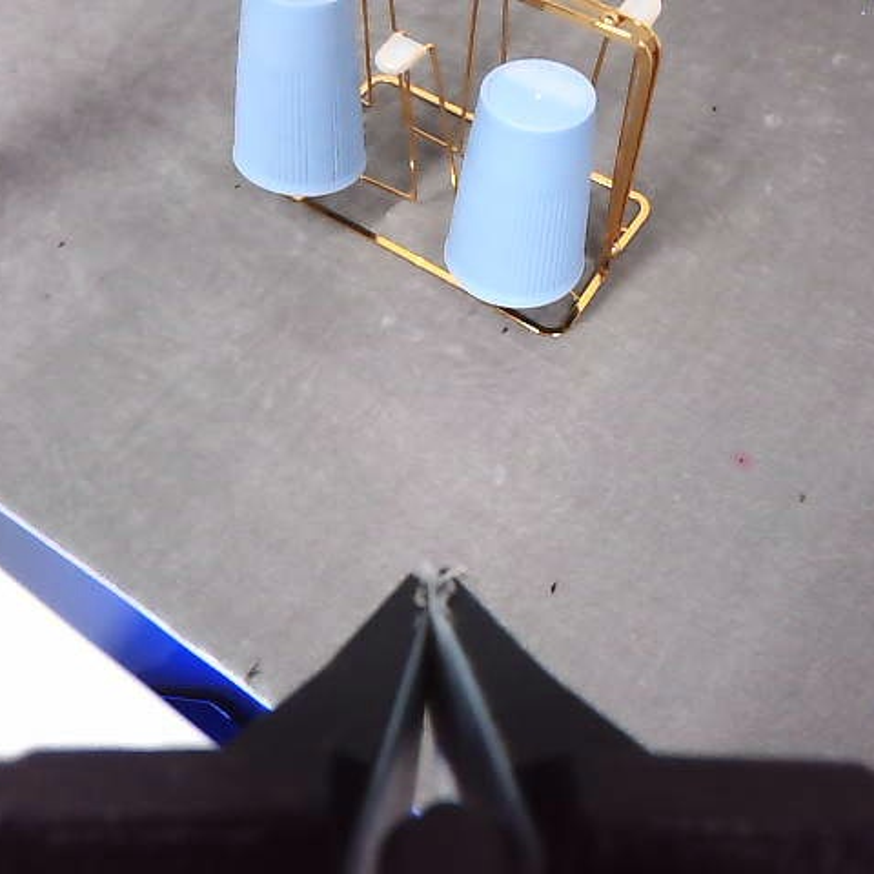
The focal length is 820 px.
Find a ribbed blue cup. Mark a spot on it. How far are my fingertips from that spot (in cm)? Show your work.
Where the fingertips would meet: at (445, 631), depth ≈ 12.3 cm
Ribbed blue cup: at (516, 246), depth ≈ 42.6 cm
Forward = object depth - fingertip depth = 42.6 - 12.3 = 30.3 cm
Right of the fingertips ≈ 3.9 cm
Down from the fingertips ≈ -12.7 cm
Straight-line distance = √(forward² + right² + down²) = √(30.3² + 3.9² + (-12.7)²) = 33.1 cm
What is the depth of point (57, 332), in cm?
51.2
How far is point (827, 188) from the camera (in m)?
0.545
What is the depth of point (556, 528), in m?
0.452
